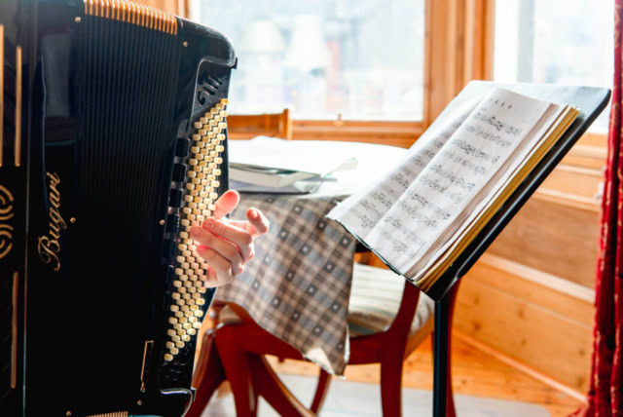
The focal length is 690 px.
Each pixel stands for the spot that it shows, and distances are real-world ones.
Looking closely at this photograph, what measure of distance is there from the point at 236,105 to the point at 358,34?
0.63 meters

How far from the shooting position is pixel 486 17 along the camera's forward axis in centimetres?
254

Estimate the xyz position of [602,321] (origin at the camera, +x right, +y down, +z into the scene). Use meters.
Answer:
(0.77, 0.30, 1.83)

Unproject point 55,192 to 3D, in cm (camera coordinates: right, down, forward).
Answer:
(-31, -2, 83)

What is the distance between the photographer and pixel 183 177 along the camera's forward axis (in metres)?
0.94

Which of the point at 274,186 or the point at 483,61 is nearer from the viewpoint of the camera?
the point at 274,186

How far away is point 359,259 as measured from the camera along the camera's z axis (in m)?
2.17

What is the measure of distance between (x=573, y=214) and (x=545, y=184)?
0.15 metres

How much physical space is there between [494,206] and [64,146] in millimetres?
537

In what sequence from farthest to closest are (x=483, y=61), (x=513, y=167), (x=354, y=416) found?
(x=483, y=61) > (x=354, y=416) > (x=513, y=167)

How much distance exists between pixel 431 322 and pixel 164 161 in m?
0.98

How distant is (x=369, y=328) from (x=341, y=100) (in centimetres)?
156

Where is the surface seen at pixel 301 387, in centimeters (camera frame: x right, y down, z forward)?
(-3, 58, 224)

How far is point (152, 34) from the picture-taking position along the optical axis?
872 millimetres

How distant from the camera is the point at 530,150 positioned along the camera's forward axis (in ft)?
2.96

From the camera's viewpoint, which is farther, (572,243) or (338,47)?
(338,47)

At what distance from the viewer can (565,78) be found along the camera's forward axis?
230 cm

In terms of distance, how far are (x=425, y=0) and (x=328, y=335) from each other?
1.68 metres

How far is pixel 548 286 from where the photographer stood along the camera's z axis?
227 centimetres

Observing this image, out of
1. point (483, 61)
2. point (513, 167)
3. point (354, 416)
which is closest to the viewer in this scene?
point (513, 167)

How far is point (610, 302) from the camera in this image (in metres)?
1.81

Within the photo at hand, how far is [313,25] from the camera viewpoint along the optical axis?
2.88m

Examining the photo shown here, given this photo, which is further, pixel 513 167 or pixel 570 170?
pixel 570 170
